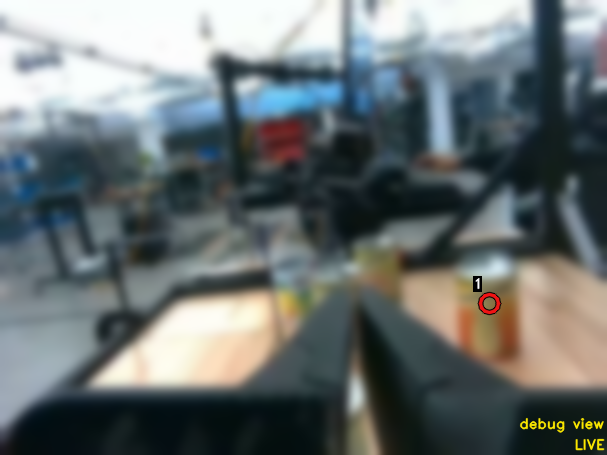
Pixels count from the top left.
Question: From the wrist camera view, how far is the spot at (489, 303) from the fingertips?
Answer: 36.9 cm

